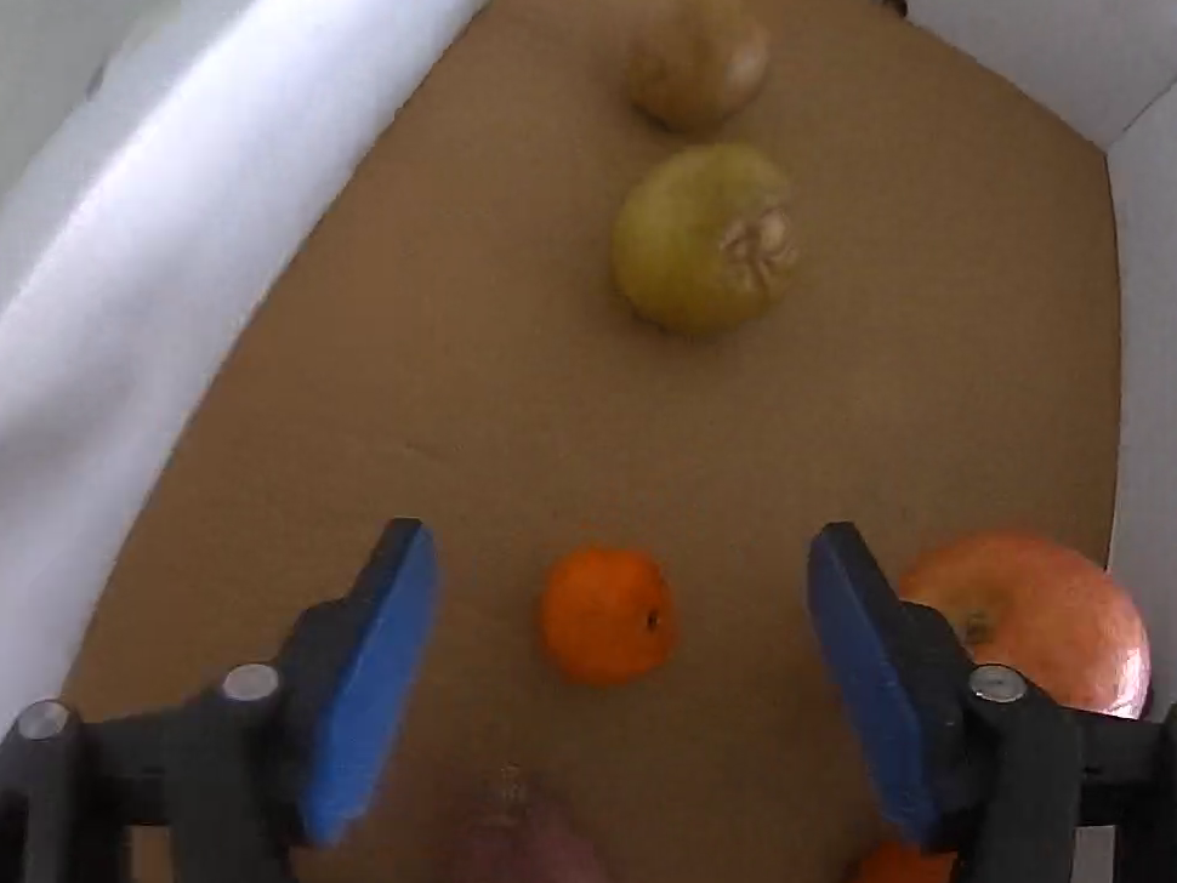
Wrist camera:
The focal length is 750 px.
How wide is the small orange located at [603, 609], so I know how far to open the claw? Probably around 2.9 cm.
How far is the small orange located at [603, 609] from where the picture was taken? The depth is 15.1 cm.
